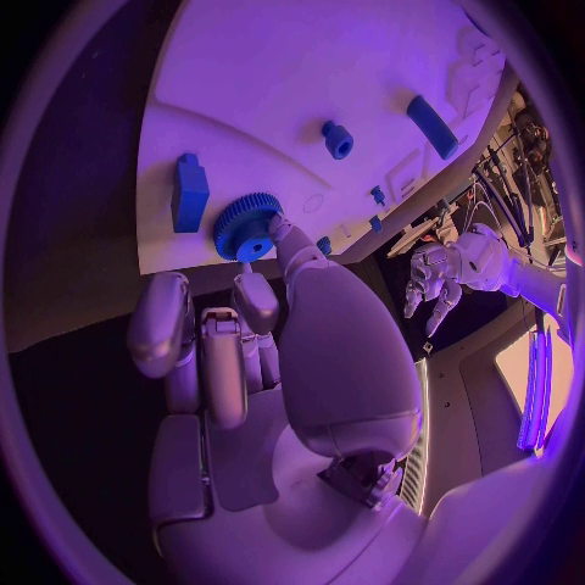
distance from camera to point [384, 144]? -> 100 mm.
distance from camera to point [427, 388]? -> 1576 mm.
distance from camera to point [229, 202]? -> 102 mm.
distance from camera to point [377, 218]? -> 266 mm.
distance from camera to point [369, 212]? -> 244 mm.
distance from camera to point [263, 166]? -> 90 mm.
